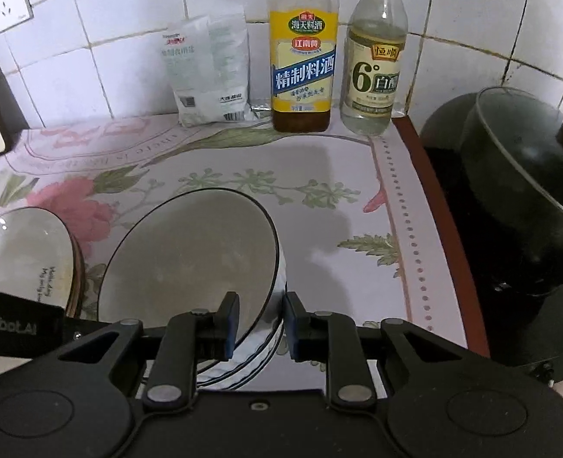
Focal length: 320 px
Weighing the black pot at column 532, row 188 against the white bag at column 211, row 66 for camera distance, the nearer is the black pot.
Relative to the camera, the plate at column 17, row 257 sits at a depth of 25.2 centimetres.
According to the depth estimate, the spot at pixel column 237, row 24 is 32.5 centimetres from the camera.
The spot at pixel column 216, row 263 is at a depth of 16.5 centimetres.
